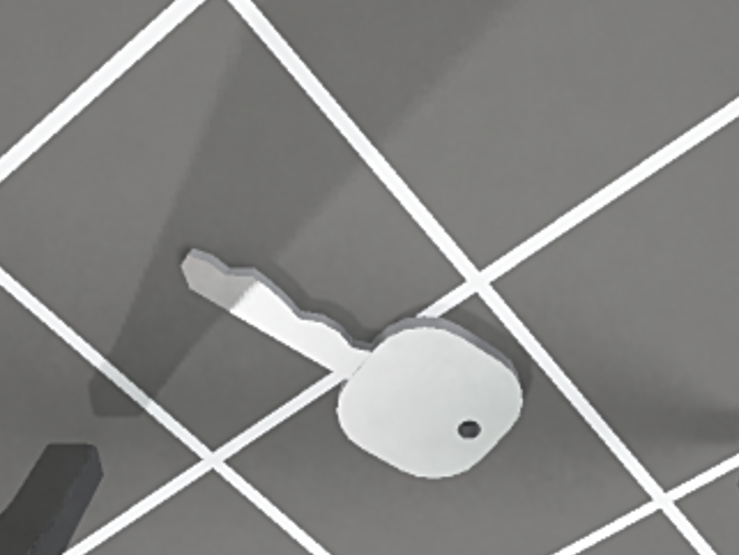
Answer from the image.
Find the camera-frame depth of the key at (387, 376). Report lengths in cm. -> It's 13.0 cm away.
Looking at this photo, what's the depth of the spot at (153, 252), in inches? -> About 4.9 in.
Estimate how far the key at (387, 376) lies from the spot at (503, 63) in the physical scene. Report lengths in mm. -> I get 53 mm.
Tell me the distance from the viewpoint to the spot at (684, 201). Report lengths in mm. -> About 117 mm from the camera.
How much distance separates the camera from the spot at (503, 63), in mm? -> The depth is 109 mm.
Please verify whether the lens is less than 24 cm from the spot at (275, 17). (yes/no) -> Yes
